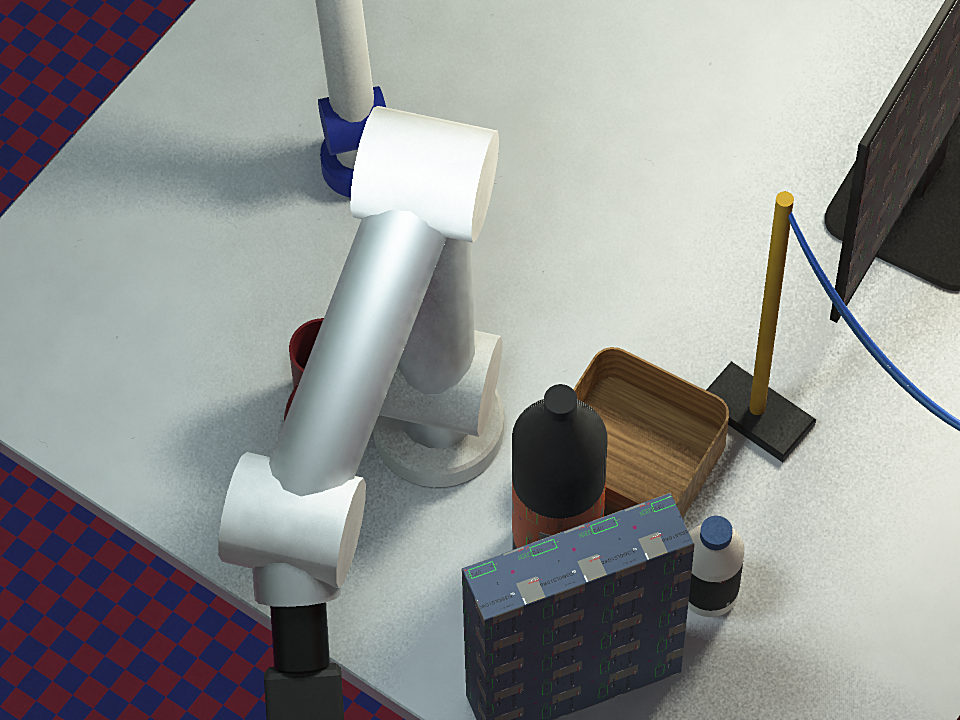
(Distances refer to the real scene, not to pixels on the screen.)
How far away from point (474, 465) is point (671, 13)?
1.940 ft

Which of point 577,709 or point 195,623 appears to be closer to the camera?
point 577,709

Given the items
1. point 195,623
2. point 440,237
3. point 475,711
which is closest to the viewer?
point 440,237

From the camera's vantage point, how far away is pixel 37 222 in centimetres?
351.2

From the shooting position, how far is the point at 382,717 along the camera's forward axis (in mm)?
4040

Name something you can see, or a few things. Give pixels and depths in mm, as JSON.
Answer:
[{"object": "box", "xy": [578, 615], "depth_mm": 3048}, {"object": "bottle", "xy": [557, 466], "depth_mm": 3095}]

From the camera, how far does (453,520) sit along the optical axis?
334.4 cm

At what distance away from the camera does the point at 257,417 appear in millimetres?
3401

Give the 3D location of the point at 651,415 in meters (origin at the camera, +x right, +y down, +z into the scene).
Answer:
(0.171, 0.055, 3.394)

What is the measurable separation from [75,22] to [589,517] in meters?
1.585

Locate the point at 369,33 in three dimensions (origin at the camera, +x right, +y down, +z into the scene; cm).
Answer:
(-11.7, -34.7, 361.9)

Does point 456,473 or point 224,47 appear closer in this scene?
point 456,473

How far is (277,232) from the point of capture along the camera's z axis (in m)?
3.503

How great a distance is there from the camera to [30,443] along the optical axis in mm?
3390

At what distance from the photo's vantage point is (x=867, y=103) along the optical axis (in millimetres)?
3570

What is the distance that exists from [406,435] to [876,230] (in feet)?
1.643

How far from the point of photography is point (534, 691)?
124.47 inches

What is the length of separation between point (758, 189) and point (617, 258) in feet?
0.552
